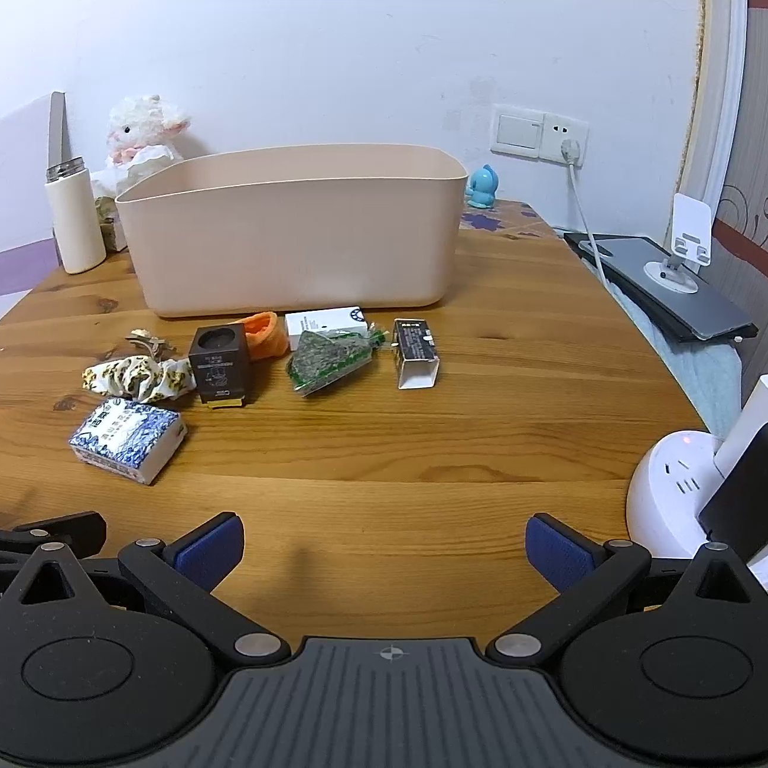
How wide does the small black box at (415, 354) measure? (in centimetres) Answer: 2.5cm, roughly.
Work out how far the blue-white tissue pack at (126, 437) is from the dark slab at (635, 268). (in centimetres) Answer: approx 69.0cm
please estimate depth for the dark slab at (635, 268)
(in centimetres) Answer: It's 59.0cm away.
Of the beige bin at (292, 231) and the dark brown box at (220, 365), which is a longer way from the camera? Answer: Probably the beige bin.
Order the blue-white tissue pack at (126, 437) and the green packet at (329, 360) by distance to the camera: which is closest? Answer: That would be the blue-white tissue pack.
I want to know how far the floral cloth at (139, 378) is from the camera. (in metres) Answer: 0.240m or so.
